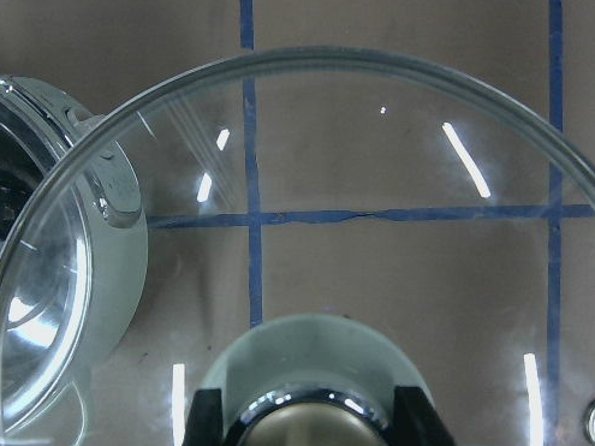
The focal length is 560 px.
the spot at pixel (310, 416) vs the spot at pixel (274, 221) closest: The spot at pixel (310, 416).
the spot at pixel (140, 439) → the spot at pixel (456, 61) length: 38.9 cm.
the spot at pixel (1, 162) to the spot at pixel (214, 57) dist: 17.6 cm.
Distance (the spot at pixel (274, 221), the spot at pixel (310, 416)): 30.3 cm.
